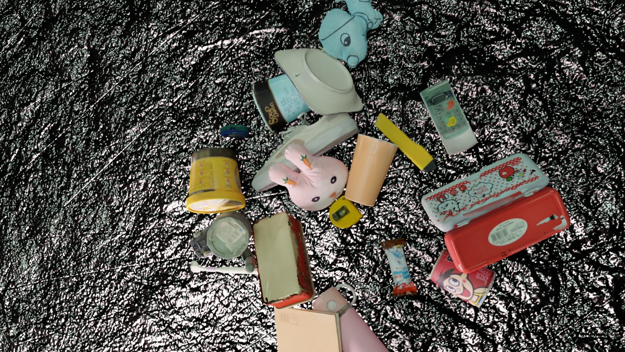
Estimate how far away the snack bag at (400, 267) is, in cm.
82.1
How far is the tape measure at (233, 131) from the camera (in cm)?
95.1
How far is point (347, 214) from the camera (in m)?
0.852
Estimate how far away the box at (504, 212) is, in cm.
74.1
